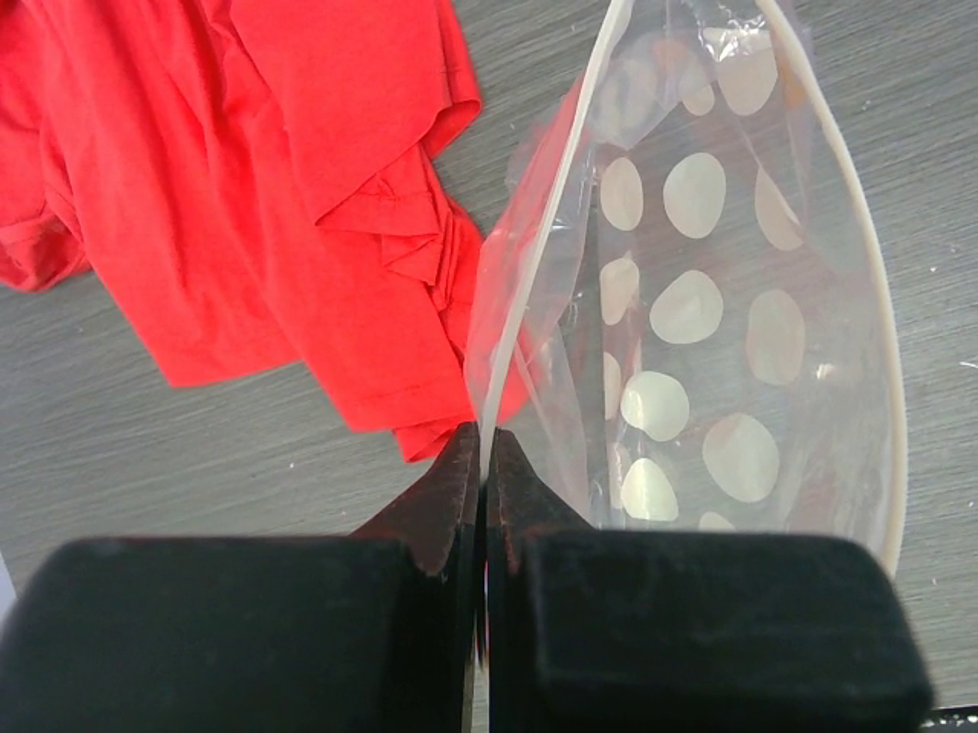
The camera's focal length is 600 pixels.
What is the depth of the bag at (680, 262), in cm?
30.1
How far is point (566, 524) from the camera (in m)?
0.085
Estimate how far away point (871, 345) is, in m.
0.297
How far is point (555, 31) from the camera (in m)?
0.314
